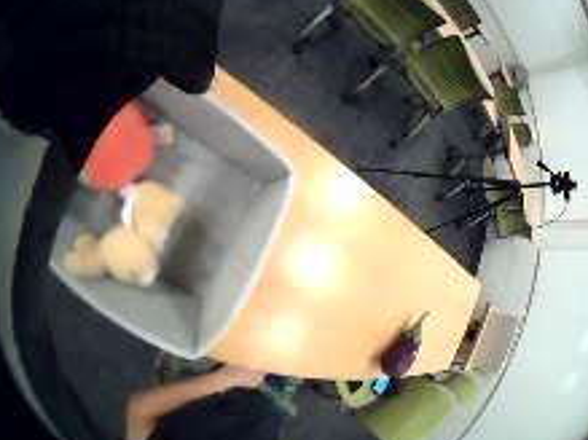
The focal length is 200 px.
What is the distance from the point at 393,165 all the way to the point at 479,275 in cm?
216.4

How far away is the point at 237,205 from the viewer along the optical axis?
299 millimetres

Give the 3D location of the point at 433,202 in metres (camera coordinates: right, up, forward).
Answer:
(1.298, 0.155, 1.619)

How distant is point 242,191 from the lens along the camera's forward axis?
0.303 metres

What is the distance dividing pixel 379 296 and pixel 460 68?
1075 millimetres

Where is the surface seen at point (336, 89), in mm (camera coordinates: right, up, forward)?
(270, 881, 1188)

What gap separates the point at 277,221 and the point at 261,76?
3.753 feet

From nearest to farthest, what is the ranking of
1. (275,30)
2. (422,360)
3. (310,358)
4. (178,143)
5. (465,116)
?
(178,143) → (310,358) → (422,360) → (275,30) → (465,116)

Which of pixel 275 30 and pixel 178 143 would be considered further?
pixel 275 30

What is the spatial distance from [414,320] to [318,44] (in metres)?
1.682

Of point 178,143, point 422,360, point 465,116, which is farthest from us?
point 465,116

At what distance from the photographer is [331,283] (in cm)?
40.6

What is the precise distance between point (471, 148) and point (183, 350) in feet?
10.617

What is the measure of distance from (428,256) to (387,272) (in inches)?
7.39

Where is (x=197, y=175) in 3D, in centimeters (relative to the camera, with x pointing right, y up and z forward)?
(-13.7, 6.1, 27.0)

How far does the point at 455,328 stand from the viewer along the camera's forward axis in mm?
659

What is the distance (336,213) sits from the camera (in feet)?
1.313

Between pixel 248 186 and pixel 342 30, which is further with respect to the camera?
pixel 342 30

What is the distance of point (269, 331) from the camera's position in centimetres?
36.2

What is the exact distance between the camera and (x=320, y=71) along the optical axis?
3.729ft

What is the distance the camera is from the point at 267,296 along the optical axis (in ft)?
1.170

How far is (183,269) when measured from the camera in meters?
0.266

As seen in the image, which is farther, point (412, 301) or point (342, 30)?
point (342, 30)
